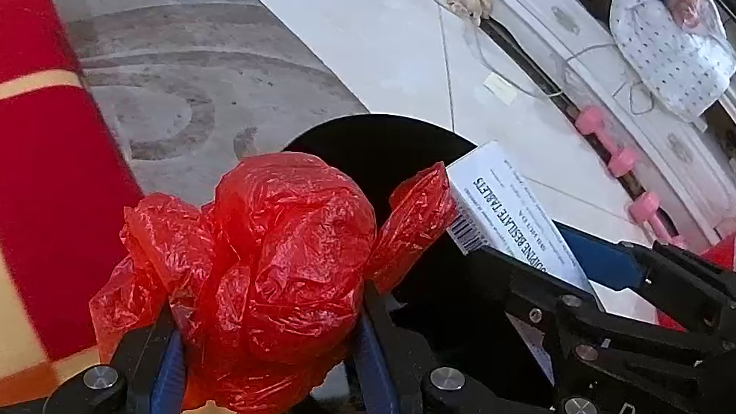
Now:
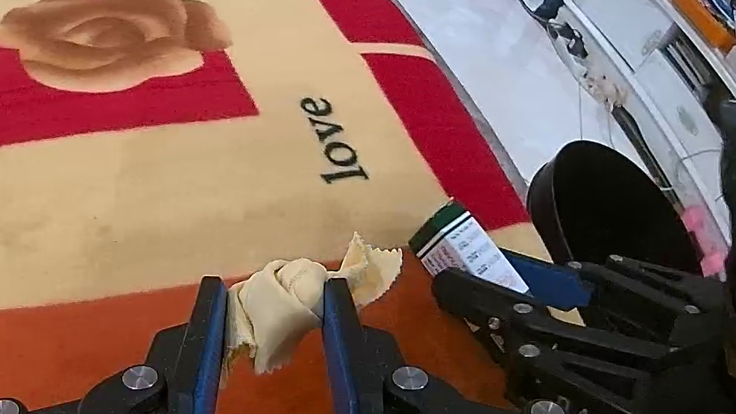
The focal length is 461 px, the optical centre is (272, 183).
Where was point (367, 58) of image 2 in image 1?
out of view
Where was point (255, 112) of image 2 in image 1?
out of view
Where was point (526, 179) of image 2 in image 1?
hidden
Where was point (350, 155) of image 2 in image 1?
out of view
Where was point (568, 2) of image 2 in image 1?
out of view
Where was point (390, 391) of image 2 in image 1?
on the gripper
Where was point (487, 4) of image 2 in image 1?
out of view
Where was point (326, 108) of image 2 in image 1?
out of view
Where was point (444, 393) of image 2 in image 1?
on the gripper
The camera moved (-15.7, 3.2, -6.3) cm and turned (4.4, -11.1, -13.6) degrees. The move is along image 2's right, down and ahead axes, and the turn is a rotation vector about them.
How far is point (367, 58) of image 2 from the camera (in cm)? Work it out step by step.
In image 1: out of view, so can't triangulate
Estimated depth ≈ 27.4 cm
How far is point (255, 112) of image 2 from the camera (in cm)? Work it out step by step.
In image 1: out of view, so can't triangulate
Estimated depth ≈ 22.8 cm
